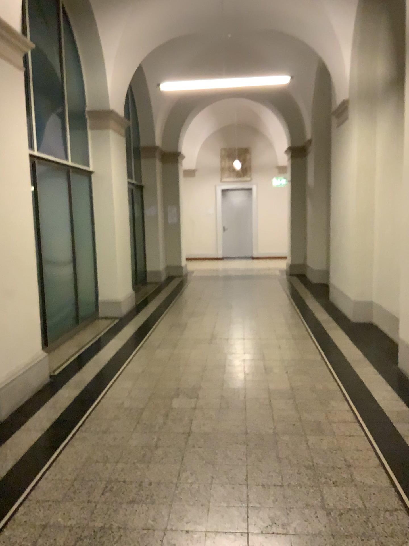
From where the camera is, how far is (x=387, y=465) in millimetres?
2740

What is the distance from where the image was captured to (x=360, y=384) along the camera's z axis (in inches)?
157

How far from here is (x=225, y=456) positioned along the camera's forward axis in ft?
9.41

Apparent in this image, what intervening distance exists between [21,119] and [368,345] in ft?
13.2

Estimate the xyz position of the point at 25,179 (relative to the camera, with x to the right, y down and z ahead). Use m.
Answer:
(-1.50, -0.74, 3.84)

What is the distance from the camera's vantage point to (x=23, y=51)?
3.69 metres

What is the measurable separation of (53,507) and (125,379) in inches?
73.1

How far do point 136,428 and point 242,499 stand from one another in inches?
42.6

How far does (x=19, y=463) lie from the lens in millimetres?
2832

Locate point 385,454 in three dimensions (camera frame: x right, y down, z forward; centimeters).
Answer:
(114, 117, 286)

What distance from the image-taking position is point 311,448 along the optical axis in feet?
9.68

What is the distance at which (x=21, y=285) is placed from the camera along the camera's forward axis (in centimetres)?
384

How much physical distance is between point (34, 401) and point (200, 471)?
69.7 inches

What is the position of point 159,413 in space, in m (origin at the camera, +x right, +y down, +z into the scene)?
(-0.34, 1.13, 3.51)

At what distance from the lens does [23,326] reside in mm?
3879

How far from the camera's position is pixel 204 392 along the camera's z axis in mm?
3902

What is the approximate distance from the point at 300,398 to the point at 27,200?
2.81 m

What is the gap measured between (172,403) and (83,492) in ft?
4.10
